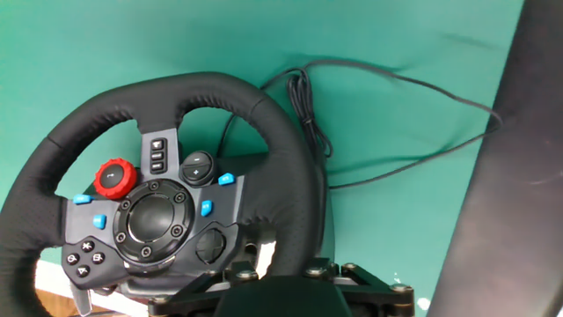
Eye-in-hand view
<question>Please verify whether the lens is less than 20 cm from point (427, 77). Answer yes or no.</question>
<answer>No</answer>
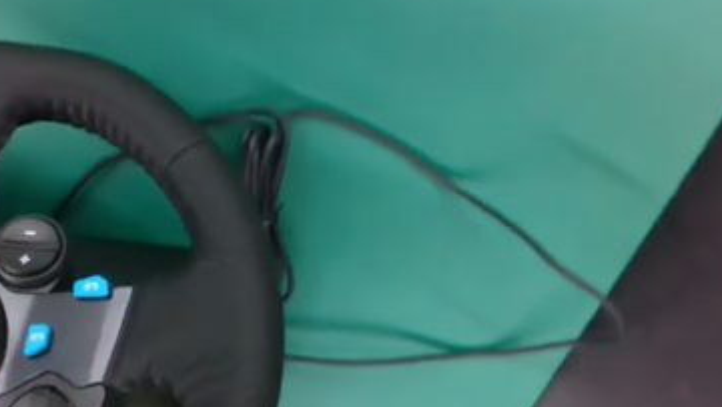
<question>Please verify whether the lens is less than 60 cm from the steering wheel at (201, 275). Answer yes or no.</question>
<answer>Yes</answer>
